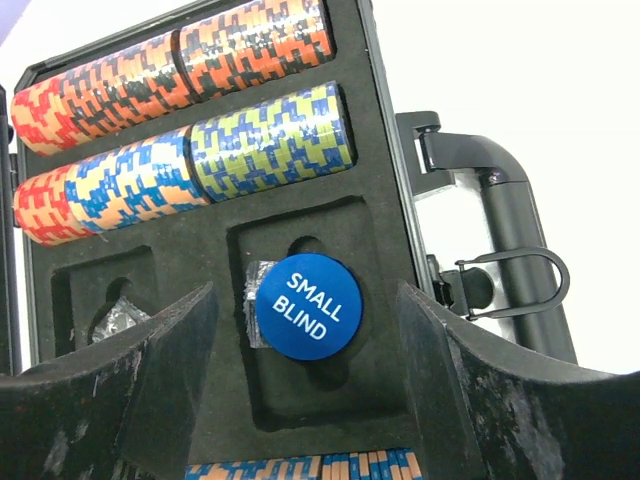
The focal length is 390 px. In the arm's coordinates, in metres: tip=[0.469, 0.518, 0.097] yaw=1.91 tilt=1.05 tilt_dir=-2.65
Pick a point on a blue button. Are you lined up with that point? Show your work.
Blue button: pixel (307, 299)
Where the gripper would land if lowered vertically: (325, 295)
Error right in the image ≈ -0.008 m
Error up in the image ≈ -0.001 m
Image right, in the arm's axes = (cos(yaw), sin(yaw)) = (cos(1.91), sin(1.91)) = (-0.333, 0.943)
Image up, in the arm's axes = (-sin(yaw), cos(yaw)) = (-0.943, -0.333)
Move = error right × image right + error up × image up = -0.008 × (-0.333, 0.943) + (-0.001) × (-0.943, -0.333) = (0.004, -0.007) m
Target = tip + move = (0.469, 0.518) + (0.004, -0.007) = (0.473, 0.511) m
Distance to move = √(0.004² + (-0.007)²) = 0.008 m
Lined up (within 0.02 m)? 0.008 < 0.02, so yes
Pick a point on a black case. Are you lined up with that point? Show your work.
Black case: pixel (270, 405)
Where the gripper would land if lowered vertically: (325, 295)
Error right in the image ≈ -0.027 m
Error up in the image ≈ -0.049 m
Image right, in the arm's axes = (cos(yaw), sin(yaw)) = (cos(1.91), sin(1.91)) = (-0.333, 0.943)
Image up, in the arm's axes = (-sin(yaw), cos(yaw)) = (-0.943, -0.333)
Move = error right × image right + error up × image up = -0.027 × (-0.333, 0.943) + (-0.049) × (-0.943, -0.333) = (0.055, -0.009) m
Target = tip + move = (0.469, 0.518) + (0.055, -0.009) = (0.524, 0.509) m
Distance to move = √(0.055² + (-0.009)²) = 0.056 m
Lined up (within 0.02 m)? 0.056 ≥ 0.02, so no
